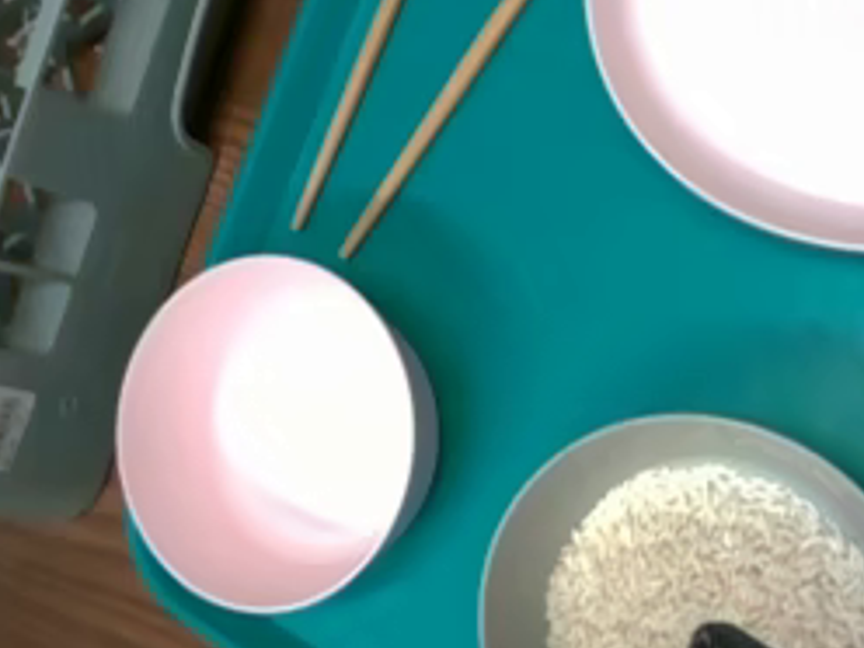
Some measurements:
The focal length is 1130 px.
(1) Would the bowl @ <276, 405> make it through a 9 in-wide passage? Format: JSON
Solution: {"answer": true}
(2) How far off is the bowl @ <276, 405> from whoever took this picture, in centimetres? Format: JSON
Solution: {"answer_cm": 42.7}
